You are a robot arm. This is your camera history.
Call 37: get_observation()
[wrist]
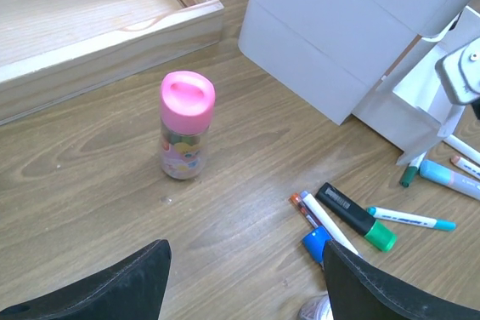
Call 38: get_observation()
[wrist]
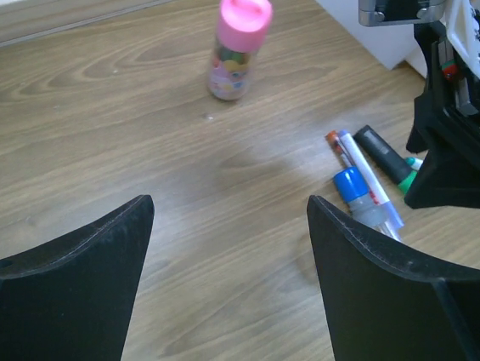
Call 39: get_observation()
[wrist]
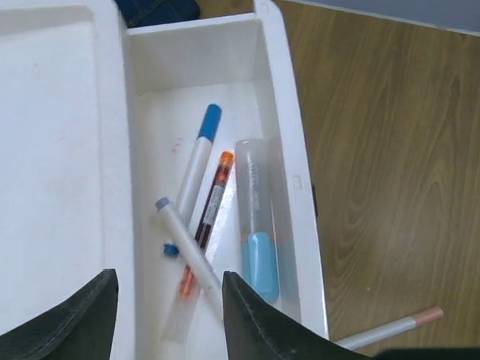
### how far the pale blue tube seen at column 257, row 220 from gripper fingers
13.6 centimetres

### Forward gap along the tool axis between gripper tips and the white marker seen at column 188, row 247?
8.9 centimetres

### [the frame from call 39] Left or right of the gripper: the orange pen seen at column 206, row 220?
Right

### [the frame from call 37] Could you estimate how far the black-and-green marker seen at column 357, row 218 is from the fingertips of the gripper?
25.6 centimetres

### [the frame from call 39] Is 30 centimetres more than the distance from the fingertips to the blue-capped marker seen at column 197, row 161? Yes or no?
Yes

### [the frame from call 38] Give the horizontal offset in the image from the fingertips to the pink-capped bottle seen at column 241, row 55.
0.5 centimetres right

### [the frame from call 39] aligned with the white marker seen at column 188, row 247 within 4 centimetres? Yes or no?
No

